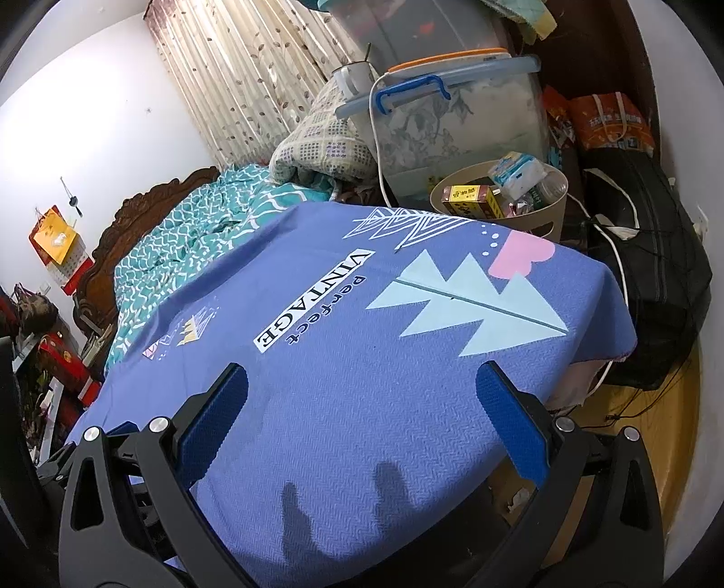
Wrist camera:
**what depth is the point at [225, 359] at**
I'd say 30.3 cm.

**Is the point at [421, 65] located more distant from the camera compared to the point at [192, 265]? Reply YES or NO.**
NO

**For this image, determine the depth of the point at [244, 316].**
About 36.8 cm.

